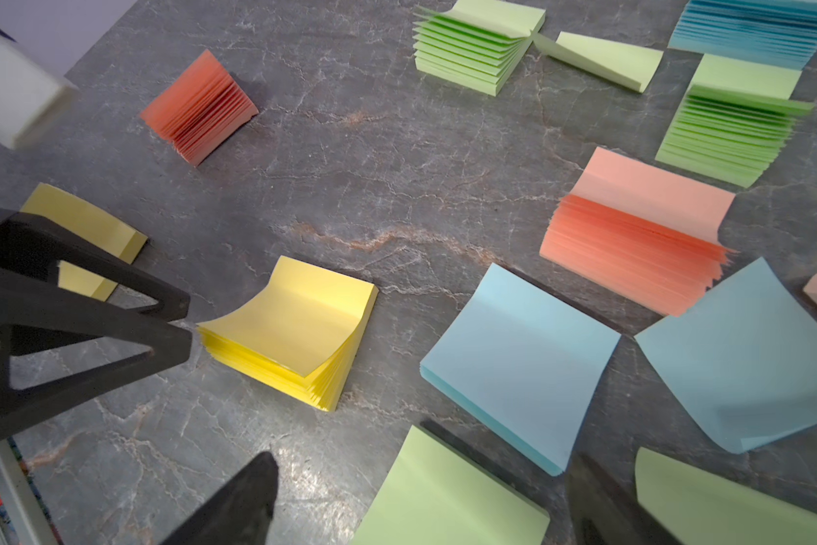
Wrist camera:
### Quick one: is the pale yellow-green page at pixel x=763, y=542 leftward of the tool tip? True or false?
false

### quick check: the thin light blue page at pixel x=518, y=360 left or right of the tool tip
right

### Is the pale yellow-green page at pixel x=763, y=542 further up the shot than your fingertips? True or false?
false

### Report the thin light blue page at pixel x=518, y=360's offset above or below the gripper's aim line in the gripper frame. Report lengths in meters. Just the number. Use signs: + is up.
-0.021

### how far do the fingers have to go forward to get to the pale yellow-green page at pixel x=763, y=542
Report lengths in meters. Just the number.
0.020

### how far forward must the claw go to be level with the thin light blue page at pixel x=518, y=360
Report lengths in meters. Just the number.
0.075

